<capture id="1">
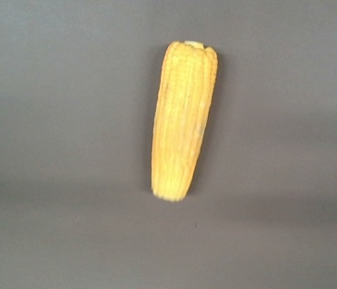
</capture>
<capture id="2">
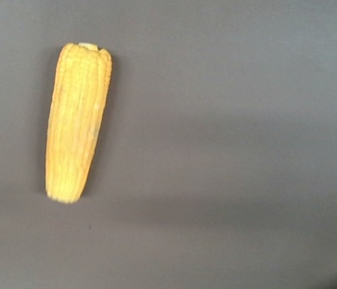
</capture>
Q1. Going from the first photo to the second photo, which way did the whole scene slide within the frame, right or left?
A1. left

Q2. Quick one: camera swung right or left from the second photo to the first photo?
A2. left

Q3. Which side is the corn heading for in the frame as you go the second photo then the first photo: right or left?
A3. right

